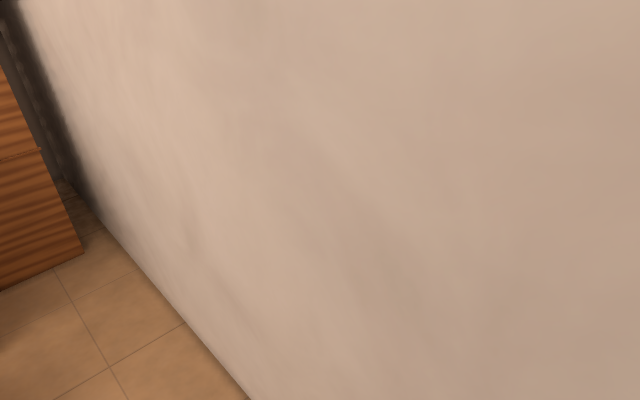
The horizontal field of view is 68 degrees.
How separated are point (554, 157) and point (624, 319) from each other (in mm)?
148

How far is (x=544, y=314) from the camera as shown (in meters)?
0.454

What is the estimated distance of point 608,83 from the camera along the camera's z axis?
12.89 inches

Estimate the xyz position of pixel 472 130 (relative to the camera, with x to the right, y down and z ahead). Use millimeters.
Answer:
(139, -63, 431)

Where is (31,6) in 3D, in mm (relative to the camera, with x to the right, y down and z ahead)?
(-1004, -673, 1648)

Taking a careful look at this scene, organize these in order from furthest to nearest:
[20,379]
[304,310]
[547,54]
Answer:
1. [20,379]
2. [304,310]
3. [547,54]

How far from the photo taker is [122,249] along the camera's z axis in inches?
88.98

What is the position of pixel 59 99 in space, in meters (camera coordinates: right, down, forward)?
(-1.081, -0.417, 1.965)

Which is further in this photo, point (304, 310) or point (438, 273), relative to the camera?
point (304, 310)

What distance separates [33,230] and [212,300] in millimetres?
1165

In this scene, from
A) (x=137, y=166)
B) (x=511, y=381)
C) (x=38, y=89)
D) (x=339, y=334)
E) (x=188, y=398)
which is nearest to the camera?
(x=511, y=381)

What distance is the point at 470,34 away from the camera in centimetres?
39.3

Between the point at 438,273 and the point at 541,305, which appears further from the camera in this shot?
the point at 438,273

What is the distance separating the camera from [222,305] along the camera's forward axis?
1328mm

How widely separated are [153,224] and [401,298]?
3.791 feet

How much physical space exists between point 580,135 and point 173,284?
5.212ft

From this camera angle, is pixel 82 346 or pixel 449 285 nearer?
pixel 449 285

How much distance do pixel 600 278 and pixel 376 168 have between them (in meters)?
0.256

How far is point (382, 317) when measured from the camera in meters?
0.687

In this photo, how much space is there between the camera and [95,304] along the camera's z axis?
1.956 meters

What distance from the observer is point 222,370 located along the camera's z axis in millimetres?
1629

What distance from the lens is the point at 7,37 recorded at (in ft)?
7.776

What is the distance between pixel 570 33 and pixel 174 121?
0.845m
